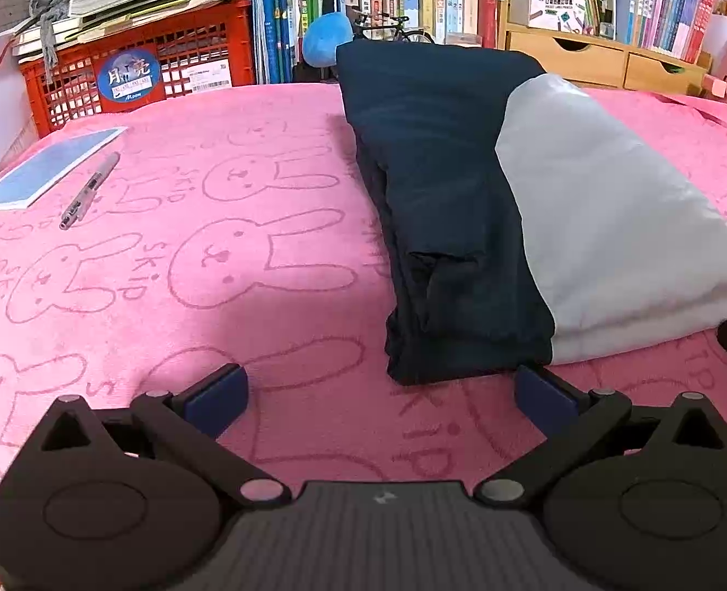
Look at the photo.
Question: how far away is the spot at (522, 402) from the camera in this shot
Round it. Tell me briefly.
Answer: The spot at (522, 402) appears at a camera distance of 0.13 meters.

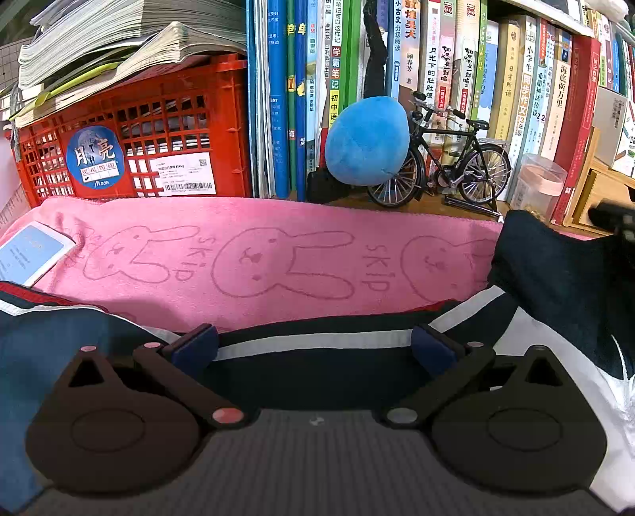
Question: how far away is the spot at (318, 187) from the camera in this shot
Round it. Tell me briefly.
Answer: The spot at (318, 187) appears at a camera distance of 0.26 meters.

